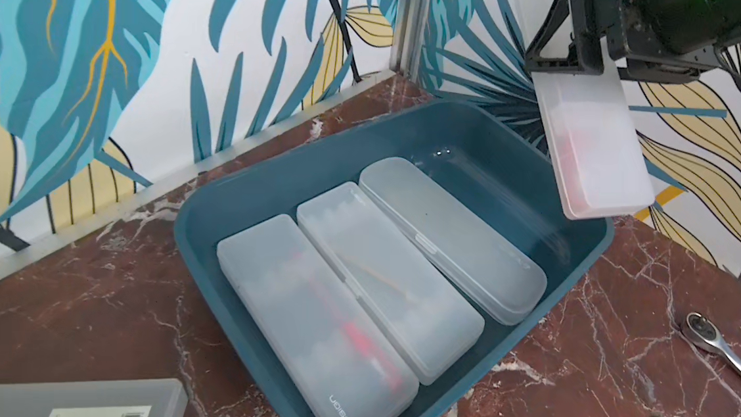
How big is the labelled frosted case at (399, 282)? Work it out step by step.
True span ≈ 19.8 cm
Edge pixels: (327, 190), (458, 358)
Apparent span = √((458 - 327)² + (358 - 190)²) = 213 px
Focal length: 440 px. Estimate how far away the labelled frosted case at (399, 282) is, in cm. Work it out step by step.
Distance = focal length × true span / apparent span = 440 × 19.8 / 213 = 40.9 cm
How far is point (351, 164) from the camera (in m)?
0.469
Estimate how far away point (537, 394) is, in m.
0.379
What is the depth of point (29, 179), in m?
0.375
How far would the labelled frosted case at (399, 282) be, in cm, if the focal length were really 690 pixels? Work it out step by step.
Distance = focal length × true span / apparent span = 690 × 19.8 / 213 = 64.1 cm
